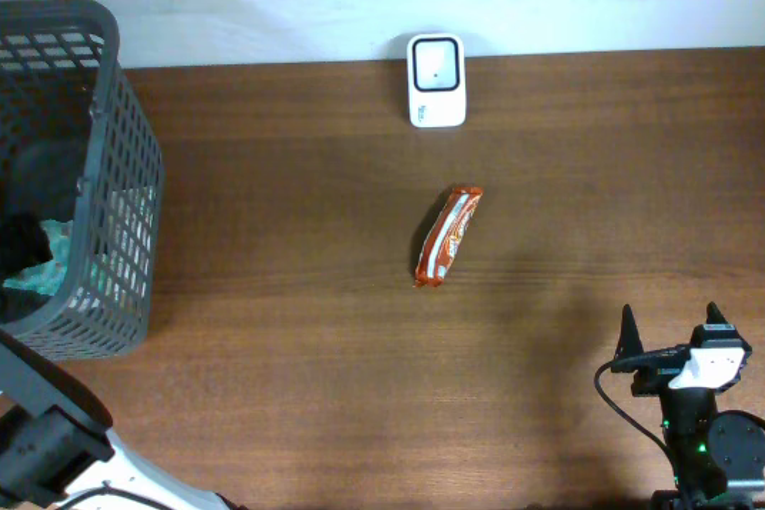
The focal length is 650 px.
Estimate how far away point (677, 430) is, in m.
0.699
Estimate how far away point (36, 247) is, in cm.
80.1
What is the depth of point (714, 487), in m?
0.612
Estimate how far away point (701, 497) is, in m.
0.631
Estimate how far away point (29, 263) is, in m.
0.782
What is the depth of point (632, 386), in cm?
74.6
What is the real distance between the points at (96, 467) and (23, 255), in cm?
37.3
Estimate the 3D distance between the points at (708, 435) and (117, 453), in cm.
52.3
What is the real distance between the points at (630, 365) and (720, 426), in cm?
12.9
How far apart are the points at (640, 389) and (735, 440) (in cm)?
14.0
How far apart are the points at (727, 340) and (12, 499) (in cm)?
69.5
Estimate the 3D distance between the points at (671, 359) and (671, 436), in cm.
8.3
